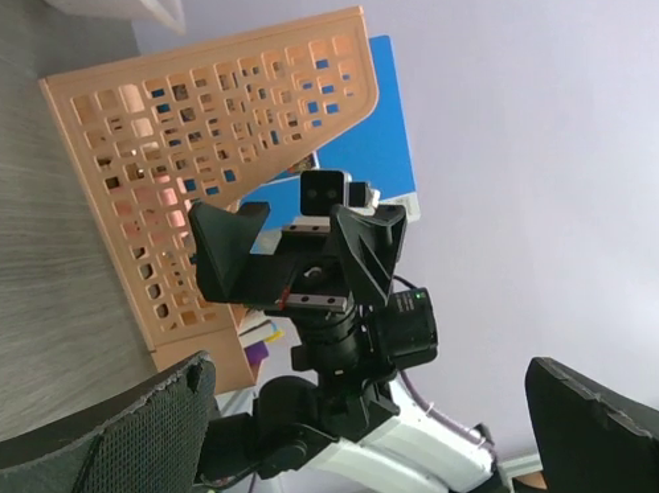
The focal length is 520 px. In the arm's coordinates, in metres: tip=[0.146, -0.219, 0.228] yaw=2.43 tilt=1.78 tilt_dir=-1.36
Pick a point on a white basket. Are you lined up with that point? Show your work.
White basket: pixel (130, 1)
Going straight down, the gripper lands: left of the picture
Offset right in the picture ~ -0.326 m (as if seen from straight overhead; perspective puts the point's pixel right of the landing spot)
Offset up in the picture ~ 0.263 m
Picture right, in the arm's axes = (cos(yaw), sin(yaw)) = (cos(2.43), sin(2.43)) = (-0.757, 0.653)
Picture up, in the arm's axes = (-sin(yaw), cos(yaw)) = (-0.653, -0.757)
Move = offset right * picture right + offset up * picture up = -0.326 * (-0.757, 0.653) + 0.263 * (-0.653, -0.757) = (0.075, -0.412) m
Goal = tip + move = (0.146, -0.219) + (0.075, -0.412) = (0.221, -0.631) m
Length of the move = sqrt(0.075**2 + (-0.412)**2) = 0.419 m
Lined up (within 0.02 m)? 0.419 >= 0.02, so no
